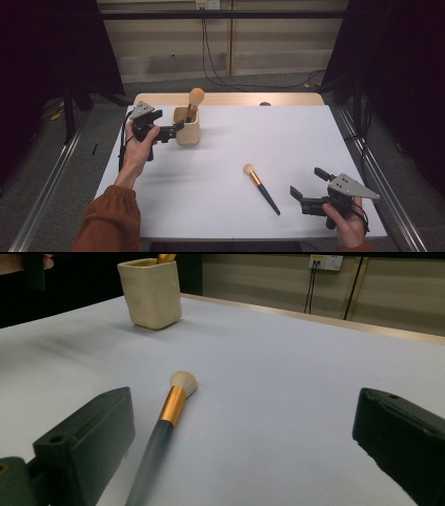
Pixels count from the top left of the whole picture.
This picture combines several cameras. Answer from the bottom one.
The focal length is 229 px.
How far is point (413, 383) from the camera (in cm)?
26.7
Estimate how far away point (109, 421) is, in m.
0.071
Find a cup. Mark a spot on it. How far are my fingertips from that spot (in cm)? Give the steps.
Where the fingertips would meet: pixel (240, 392), depth ≈ 11.2 cm
Cup: pixel (151, 294), depth ≈ 37.9 cm
Forward = object depth - fingertip depth = 37.9 - 11.2 = 26.7 cm
Right of the fingertips ≈ -12.6 cm
Down from the fingertips ≈ -14.9 cm
Straight-line distance = sqrt(forward^2 + right^2 + down^2) = sqrt(26.7^2 + (-12.6)^2 + (-14.9)^2) = 33.1 cm
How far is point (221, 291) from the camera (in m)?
1.720
